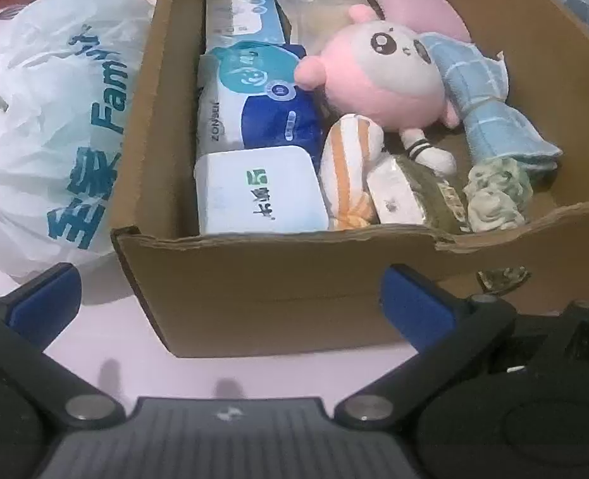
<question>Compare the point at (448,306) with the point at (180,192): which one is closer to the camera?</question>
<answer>the point at (448,306)</answer>
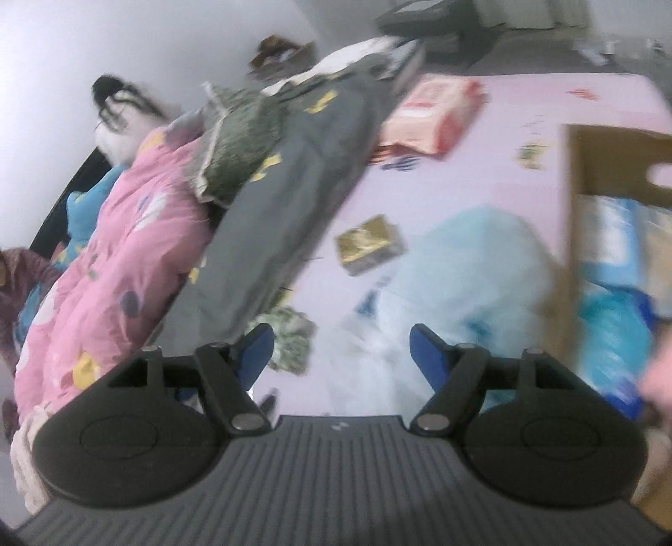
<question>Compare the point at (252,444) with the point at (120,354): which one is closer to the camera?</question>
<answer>the point at (252,444)</answer>
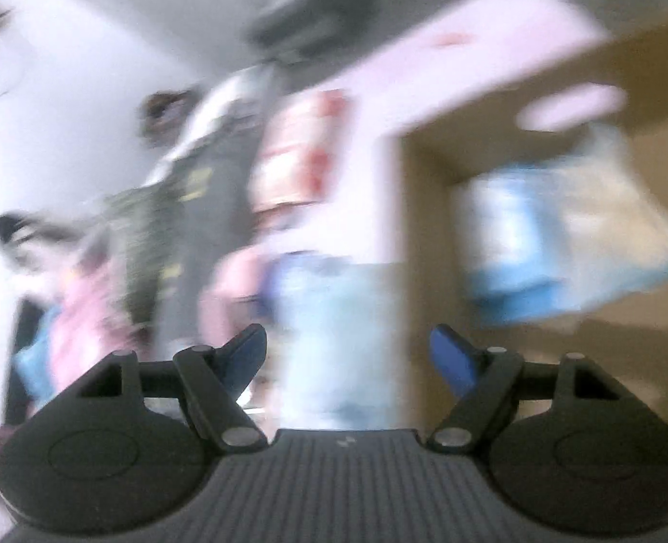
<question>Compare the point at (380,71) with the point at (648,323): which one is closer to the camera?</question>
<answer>the point at (648,323)</answer>
